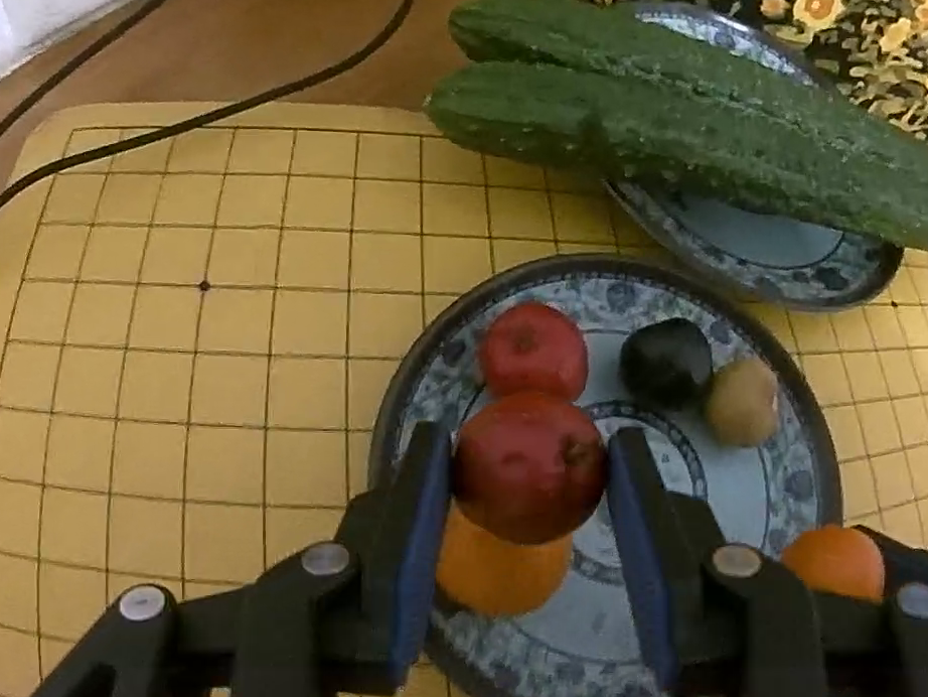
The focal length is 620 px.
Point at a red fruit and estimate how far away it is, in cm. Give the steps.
Location: (528, 457)
Opposite edges: (511, 541), (548, 395)
Apparent size = √((548 - 511)² + (541 - 395)²) = 151 px
Real size ≈ 2.9 cm
Depth = focal length × real size / apparent size = 620 × 2.9 / 151 = 11.9 cm
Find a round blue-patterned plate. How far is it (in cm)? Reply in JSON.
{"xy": [562, 671], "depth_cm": 14.2}
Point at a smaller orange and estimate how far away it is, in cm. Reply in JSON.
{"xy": [830, 557], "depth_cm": 12.5}
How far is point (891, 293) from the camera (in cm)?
25.4
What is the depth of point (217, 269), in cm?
18.0
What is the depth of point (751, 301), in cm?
22.8
